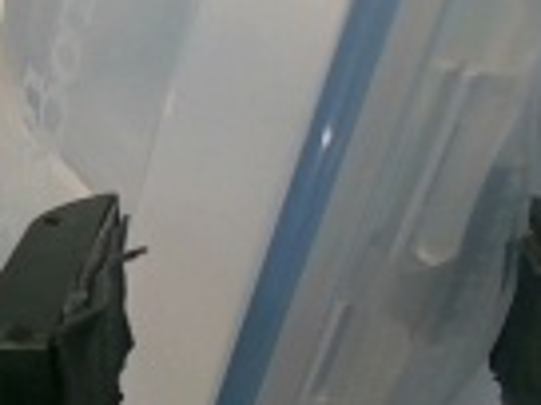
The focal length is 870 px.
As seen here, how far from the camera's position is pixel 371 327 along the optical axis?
0.09m

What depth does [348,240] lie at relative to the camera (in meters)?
0.08

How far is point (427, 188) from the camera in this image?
0.08m

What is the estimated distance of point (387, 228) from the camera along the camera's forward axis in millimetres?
82

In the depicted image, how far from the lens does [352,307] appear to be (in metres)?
0.08

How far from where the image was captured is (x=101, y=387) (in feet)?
0.26

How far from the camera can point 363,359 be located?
0.290ft

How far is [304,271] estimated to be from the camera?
0.08 meters

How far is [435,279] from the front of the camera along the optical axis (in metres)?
0.09
